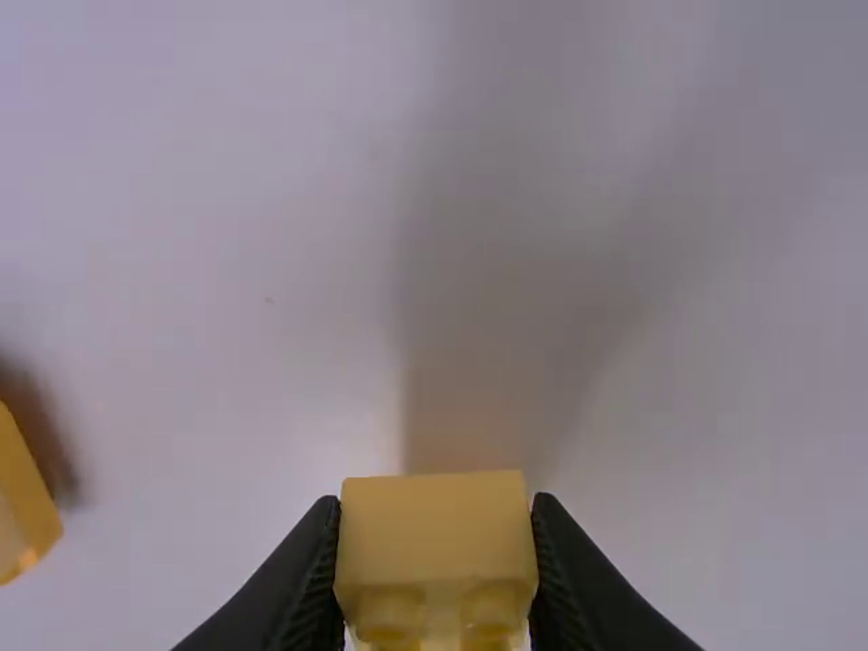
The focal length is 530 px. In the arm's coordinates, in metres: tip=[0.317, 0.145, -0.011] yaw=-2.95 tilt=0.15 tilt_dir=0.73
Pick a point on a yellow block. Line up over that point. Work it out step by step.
Yellow block: at (436, 541)
Going straight down, the gripper lands at: (439, 526)
Offset right in the picture ≈ 0.001 m
Offset up in the picture ≈ 0.006 m, after correcting for the viewing angle (in raw pixels, the point is below the landing spot)
Picture right, in the arm's axes = (cos(yaw), sin(yaw)) = (cos(-2.95), sin(-2.95)) = (-0.982, -0.190)
Picture up, in the arm's axes = (-sin(yaw), cos(yaw)) = (0.190, -0.982)
Move = offset right × picture right + offset up × picture up = 0.001 × (-0.982, -0.190) + 0.006 × (0.190, -0.982) = (0.000, -0.006) m
Target = tip + move = (0.317, 0.145) + (0.000, -0.006) = (0.317, 0.139) m
Length of the move = √(0.000² + (-0.006)²) = 0.006 m
Lined up before the move (within 0.02 m)? 0.006 < 0.02, so yes
